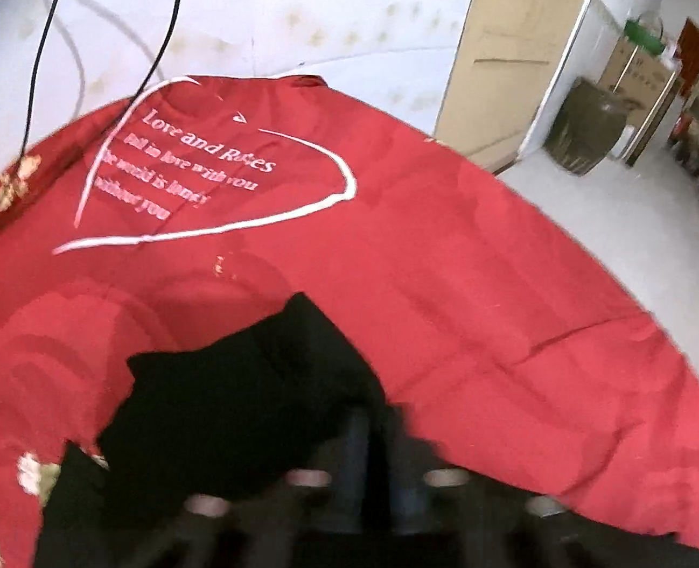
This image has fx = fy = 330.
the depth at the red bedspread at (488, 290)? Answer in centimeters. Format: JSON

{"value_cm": 17.6}

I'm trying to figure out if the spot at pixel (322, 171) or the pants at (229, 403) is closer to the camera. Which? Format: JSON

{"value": "pants at (229, 403)"}

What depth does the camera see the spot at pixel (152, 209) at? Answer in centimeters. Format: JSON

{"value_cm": 18.4}

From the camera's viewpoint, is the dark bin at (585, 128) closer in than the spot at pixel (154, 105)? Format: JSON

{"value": false}

